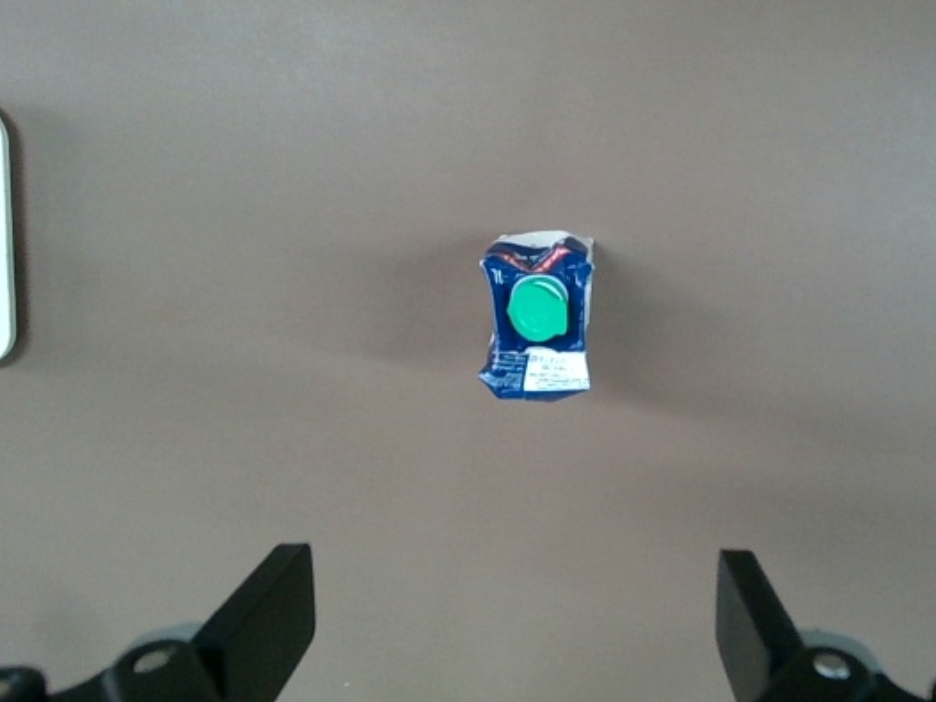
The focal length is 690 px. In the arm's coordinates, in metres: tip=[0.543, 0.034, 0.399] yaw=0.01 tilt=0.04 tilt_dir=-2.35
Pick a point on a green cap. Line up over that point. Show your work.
Green cap: pixel (537, 304)
Where the gripper would land: (555, 372)
Offset right in the picture ≈ -0.008 m
Offset up in the picture ≈ 0.036 m
Picture right, in the arm's axes = (cos(yaw), sin(yaw)) = (cos(0.01), sin(0.01)) = (1.000, 0.010)
Picture up, in the arm's axes = (-sin(yaw), cos(yaw)) = (-0.010, 1.000)
Move = offset right · picture right + offset up · picture up = -0.008 · (1.000, 0.010) + 0.036 · (-0.010, 1.000) = (-0.008, 0.036) m
Goal = tip + move = (0.543, 0.034) + (-0.008, 0.036) = (0.535, 0.070) m
Length of the move = √((-0.008)² + 0.036²) = 0.037 m
Lined up already (within 0.02 m)? 0.037 ≥ 0.02, so no
